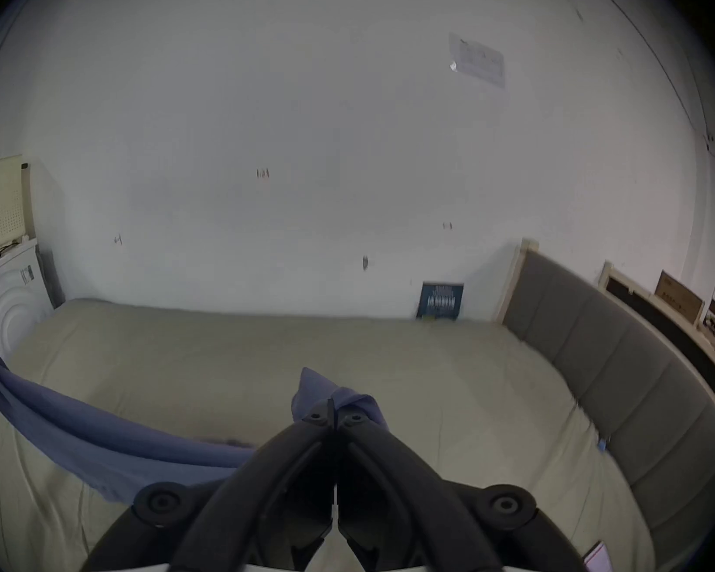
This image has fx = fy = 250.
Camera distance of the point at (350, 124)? 633 millimetres
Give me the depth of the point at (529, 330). 714 millimetres
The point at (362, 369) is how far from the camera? 599 millimetres
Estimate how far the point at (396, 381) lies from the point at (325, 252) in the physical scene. 450 millimetres
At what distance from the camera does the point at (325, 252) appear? 786 millimetres
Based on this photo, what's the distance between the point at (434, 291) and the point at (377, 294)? 214 millimetres
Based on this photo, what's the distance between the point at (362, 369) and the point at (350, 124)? 688 millimetres
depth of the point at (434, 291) 889 millimetres
